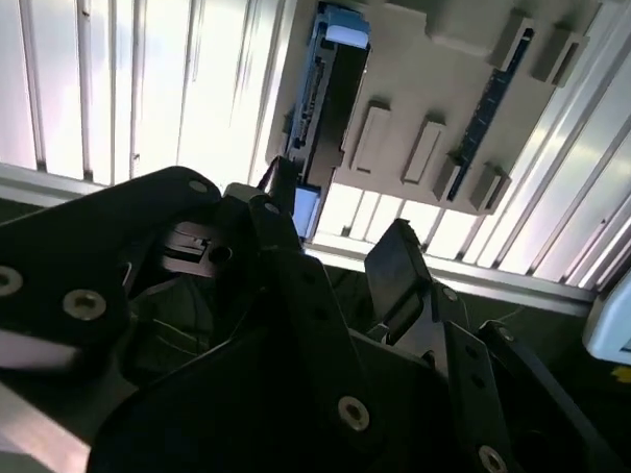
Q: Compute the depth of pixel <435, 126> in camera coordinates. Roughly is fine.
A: Somewhere near 32 cm.
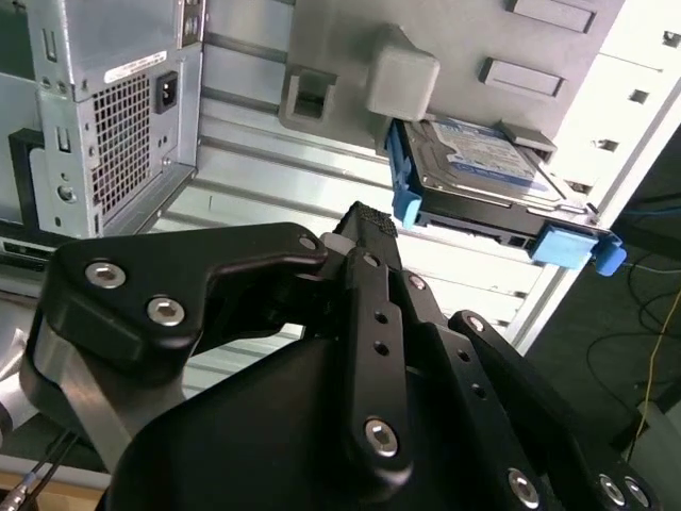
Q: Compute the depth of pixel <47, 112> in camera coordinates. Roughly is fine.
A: Somewhere near 17 cm.
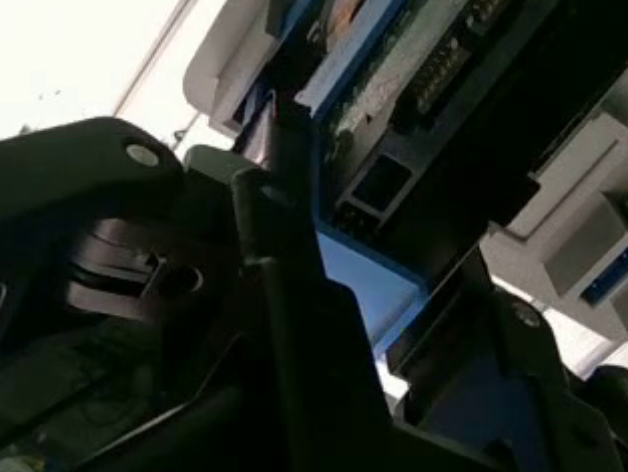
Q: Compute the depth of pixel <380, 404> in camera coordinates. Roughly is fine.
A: Somewhere near 8 cm.
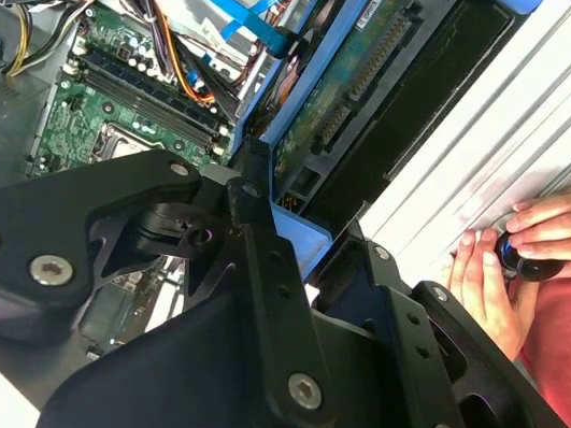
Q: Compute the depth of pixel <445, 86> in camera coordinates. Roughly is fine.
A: Somewhere near 11 cm.
